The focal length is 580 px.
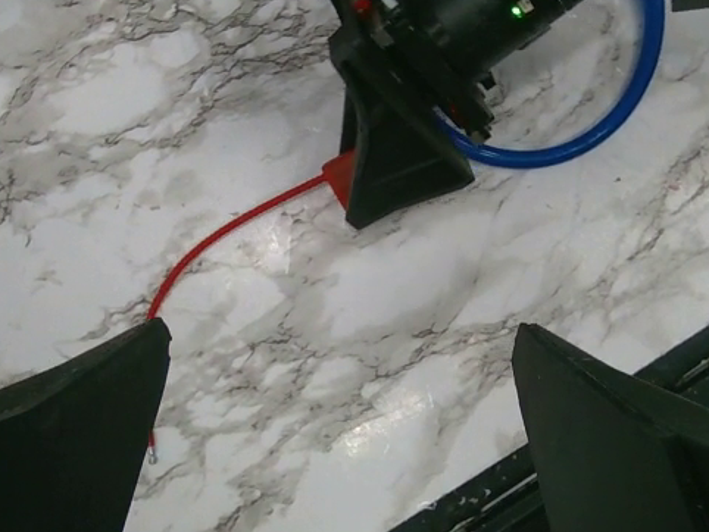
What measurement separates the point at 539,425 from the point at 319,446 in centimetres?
28.7

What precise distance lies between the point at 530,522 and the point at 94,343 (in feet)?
1.063

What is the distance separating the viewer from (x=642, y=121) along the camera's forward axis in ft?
1.219

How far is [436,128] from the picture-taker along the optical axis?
286mm

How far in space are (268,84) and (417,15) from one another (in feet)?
0.484

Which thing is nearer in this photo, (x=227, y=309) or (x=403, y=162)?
(x=403, y=162)

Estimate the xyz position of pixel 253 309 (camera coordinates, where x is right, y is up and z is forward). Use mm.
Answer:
(-68, -29, 391)

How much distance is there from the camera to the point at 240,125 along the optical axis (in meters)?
0.384

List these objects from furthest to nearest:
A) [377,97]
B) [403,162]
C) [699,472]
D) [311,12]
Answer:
[311,12] > [403,162] > [377,97] > [699,472]

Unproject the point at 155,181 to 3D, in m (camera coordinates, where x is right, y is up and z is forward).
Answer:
(-0.134, 0.057, 0.389)

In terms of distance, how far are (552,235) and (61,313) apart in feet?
1.107

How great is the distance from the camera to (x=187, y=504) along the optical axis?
40.1cm

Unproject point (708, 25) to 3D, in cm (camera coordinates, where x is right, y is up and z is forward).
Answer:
(22.9, 15.6, 36.6)

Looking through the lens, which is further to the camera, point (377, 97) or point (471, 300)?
point (471, 300)

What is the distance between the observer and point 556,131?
37.4 centimetres

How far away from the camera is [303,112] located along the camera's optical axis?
1.253 ft

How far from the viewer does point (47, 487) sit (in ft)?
0.313

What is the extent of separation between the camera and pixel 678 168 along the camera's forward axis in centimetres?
37.2

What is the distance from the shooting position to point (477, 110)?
0.285 m

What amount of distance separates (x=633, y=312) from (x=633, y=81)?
0.150m

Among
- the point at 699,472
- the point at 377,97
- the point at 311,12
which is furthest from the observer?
the point at 311,12

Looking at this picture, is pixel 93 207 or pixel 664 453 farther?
pixel 93 207

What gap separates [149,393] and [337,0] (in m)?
0.231
